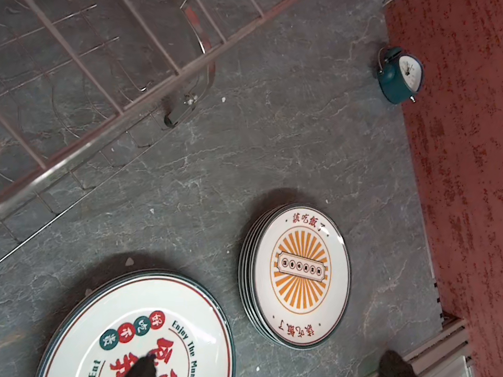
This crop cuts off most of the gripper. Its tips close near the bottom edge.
Q1. Ignoring left-right and up-down, how far ahead of the fingers along the gripper's pointing direction is the dish rack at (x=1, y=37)? A rough figure will do.
A1. 33 centimetres

Q2. For alignment with the dish rack, what lateral step should the arm take? A rough figure will do.
A2. Left by 27 centimetres

Q3. Is the gripper more to the left than the plate at (x=154, y=312) is? (Y/N)
A3. N

